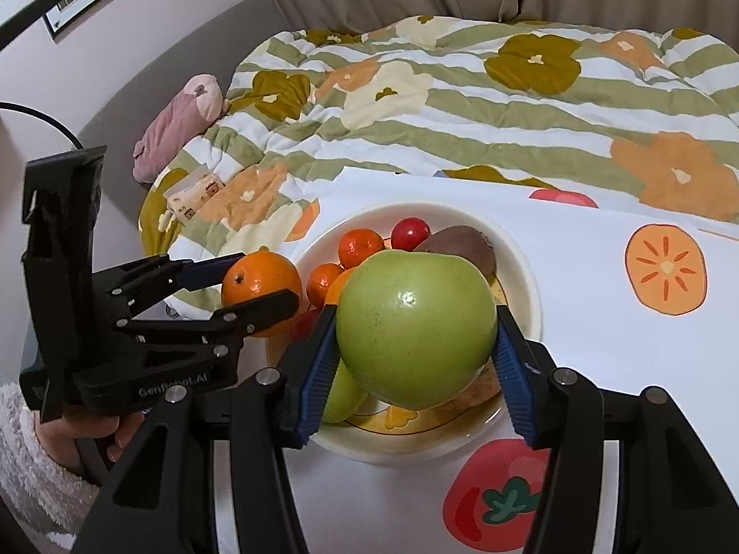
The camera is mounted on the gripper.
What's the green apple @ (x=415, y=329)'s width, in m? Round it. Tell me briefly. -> I'd say 0.05 metres.
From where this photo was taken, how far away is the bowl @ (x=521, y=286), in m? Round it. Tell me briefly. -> That's 0.20 metres.
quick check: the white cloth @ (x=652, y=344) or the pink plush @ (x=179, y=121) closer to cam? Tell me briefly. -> Should be the white cloth.
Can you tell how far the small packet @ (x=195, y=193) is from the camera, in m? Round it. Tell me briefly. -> The camera is 0.68 metres from the small packet @ (x=195, y=193).
